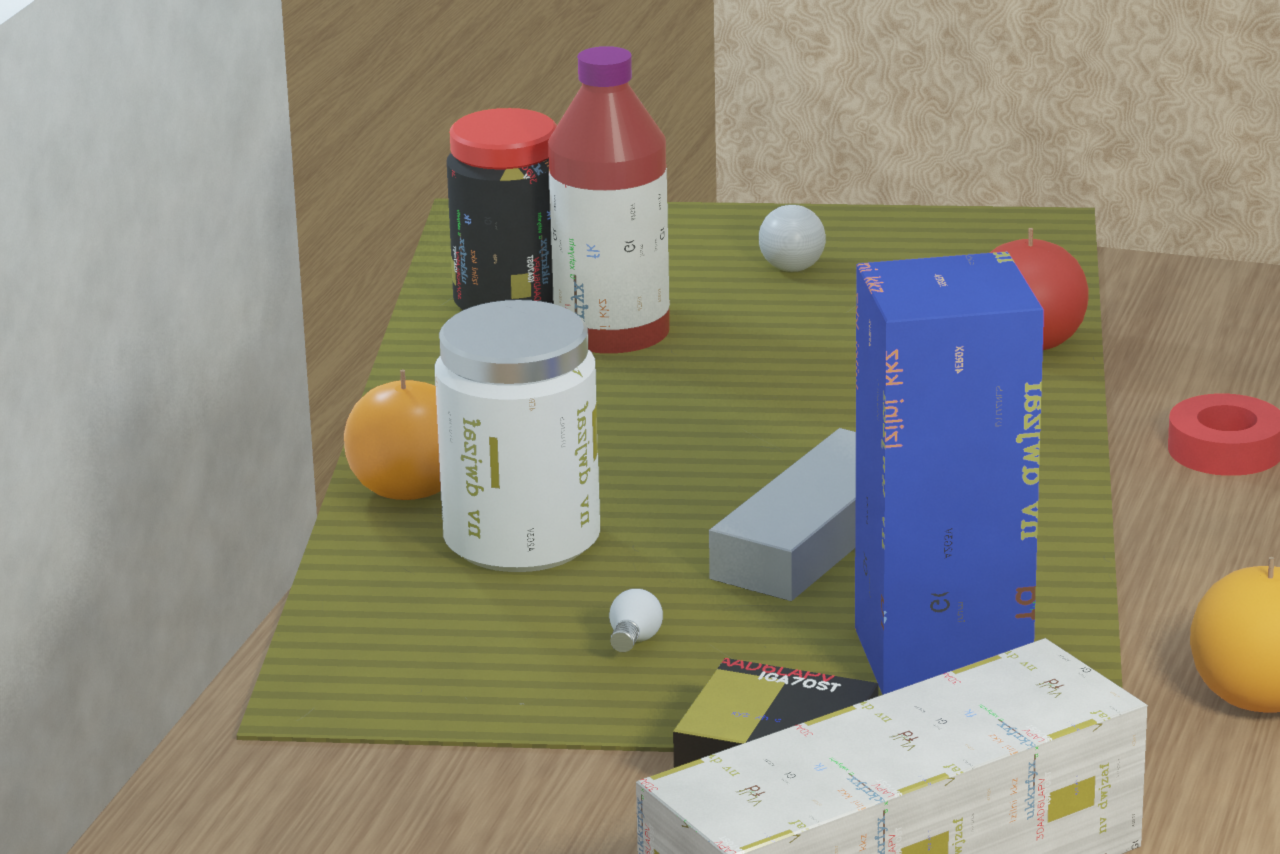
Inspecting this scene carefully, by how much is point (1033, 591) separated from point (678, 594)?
0.650ft

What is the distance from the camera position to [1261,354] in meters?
2.048

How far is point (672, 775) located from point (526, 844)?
4.61 inches

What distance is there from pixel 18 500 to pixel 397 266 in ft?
7.094

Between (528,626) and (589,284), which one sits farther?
(589,284)

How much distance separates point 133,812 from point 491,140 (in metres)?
0.561

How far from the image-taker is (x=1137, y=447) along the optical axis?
1.945 meters

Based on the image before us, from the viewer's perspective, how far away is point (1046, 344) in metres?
2.032

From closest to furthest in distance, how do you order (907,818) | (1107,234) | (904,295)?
(907,818)
(904,295)
(1107,234)

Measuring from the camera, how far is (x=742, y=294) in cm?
213.4

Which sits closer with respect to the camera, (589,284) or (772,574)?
(772,574)

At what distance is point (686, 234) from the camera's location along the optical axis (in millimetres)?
2217

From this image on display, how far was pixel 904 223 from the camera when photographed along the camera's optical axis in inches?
87.59

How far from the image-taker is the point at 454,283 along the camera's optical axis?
2.111 m

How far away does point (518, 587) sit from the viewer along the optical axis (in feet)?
5.952

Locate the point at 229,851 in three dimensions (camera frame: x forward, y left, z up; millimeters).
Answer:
(1604, 182, -188)

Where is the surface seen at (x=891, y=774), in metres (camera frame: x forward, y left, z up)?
(1.511, -0.105, -0.145)
